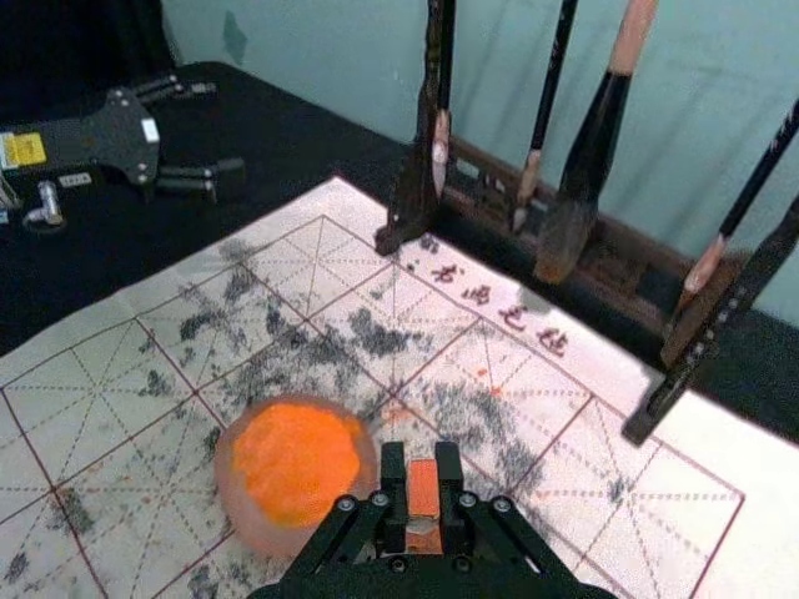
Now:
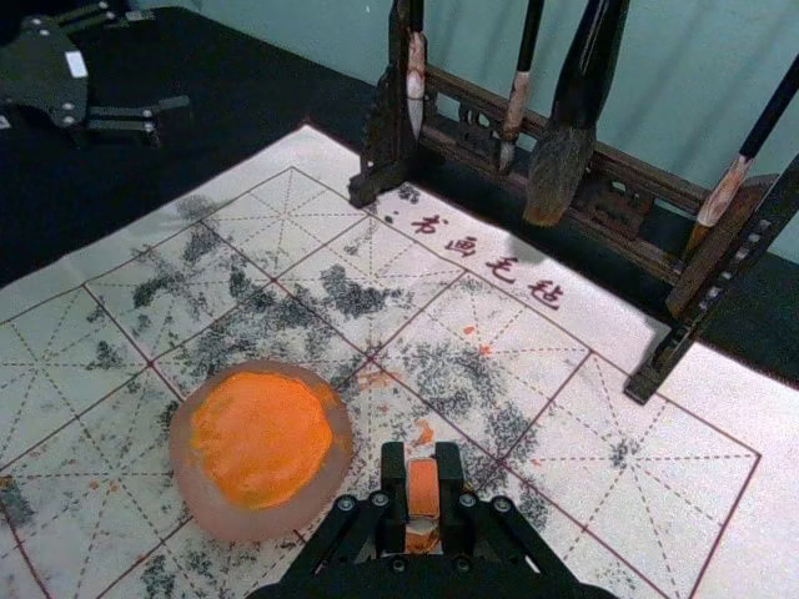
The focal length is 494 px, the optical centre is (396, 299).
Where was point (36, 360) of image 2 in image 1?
[95, 384]
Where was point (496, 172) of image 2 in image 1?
[509, 231]
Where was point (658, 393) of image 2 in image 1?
[653, 436]
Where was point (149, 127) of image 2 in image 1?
[208, 185]
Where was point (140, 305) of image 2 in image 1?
[186, 338]
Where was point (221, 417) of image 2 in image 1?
[261, 443]
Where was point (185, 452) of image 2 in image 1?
[229, 473]
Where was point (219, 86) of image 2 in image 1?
[256, 138]
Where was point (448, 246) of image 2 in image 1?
[465, 294]
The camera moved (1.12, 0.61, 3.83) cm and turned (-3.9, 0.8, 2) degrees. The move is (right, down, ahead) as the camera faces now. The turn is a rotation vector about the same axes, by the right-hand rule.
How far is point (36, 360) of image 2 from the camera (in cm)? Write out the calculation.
Match in image 1: (95, 384)
Lens distortion: small
With the camera's turn undone = (95, 384) rotated by (3.9, -0.8, -2) degrees = (91, 361)
Shift in x = 91 − 36 = 55 px
Pixels from centre = 91 − 396 = -305 px
Depth = (focal length × move right − pixels from centre × move ahead) ÷ shift = (494 × 1.12 − (-305) × 3.83) ÷ 55 = (553.28 − (-1168.15)) ÷ 55 = 1721.43 ÷ 55 = 31.3 cm
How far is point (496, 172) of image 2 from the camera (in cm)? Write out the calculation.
Match in image 1: (509, 231)
Lens distortion: small
With the camera's turn undone = (509, 231) rotated by (3.9, -0.8, -2) degrees = (500, 193)
Shift in y = 193 − 172 = 21 px
Pixels from centre = 193 − 299 = -106 px
Depth = (focal length × move down − pixels from centre × move ahead) ÷ shift = (494 × 0.61 − (-106) × 3.83) ÷ 21 = (301.34 − (-405.98)) ÷ 21 = 707.32 ÷ 21 = 33.7 cm
